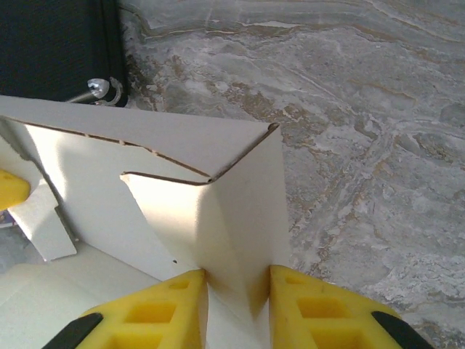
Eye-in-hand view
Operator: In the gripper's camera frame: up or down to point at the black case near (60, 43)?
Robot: up
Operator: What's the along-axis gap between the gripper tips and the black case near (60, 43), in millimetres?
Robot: 287
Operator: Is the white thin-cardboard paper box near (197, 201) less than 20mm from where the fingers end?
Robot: no
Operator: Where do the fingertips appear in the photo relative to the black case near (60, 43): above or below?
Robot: below
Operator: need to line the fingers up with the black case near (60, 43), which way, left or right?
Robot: left
